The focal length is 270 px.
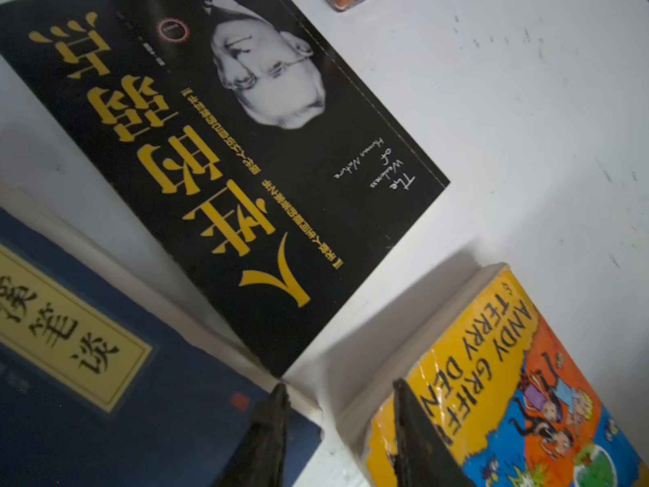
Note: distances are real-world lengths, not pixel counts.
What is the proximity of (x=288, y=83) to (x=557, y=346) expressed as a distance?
21.5 centimetres

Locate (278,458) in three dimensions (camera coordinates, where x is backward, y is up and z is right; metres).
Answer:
(-0.081, -0.058, -0.013)

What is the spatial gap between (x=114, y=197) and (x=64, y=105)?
49mm

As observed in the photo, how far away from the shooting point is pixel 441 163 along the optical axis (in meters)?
0.19

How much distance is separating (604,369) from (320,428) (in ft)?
0.67

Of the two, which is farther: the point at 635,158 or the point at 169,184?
the point at 635,158

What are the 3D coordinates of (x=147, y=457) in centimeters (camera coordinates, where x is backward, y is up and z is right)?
(-12.1, -8.5, -7.5)

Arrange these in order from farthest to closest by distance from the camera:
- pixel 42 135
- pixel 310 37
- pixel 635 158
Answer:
pixel 635 158 → pixel 310 37 → pixel 42 135

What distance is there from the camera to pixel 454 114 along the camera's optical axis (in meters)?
0.20

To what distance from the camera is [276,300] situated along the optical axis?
5.36 inches

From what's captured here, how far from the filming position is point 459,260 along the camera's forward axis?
0.575 ft

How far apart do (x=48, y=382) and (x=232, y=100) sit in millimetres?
150

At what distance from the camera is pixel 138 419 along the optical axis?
0.12 m

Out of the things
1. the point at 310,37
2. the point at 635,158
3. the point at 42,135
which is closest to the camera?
the point at 42,135

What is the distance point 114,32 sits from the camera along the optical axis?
0.511ft

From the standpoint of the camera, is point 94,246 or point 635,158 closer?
point 94,246

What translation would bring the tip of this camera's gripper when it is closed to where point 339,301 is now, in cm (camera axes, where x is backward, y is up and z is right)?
(-4.4, 2.2, 0.3)

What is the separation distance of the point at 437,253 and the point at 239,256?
0.395ft

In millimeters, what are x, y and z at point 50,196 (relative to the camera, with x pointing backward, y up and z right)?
(-141, 22, -135)

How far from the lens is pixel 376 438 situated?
0.12 m

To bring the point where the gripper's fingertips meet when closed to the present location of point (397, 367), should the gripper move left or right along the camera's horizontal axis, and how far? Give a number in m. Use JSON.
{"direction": "right", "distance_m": 0.034}

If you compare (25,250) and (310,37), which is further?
(310,37)

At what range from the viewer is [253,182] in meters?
0.15

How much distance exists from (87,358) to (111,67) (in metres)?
0.14

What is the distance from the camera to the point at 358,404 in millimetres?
142

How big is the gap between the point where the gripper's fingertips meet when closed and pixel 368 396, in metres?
0.05

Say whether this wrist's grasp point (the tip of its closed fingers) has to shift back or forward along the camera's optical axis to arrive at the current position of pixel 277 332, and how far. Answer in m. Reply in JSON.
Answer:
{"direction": "forward", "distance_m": 0.037}
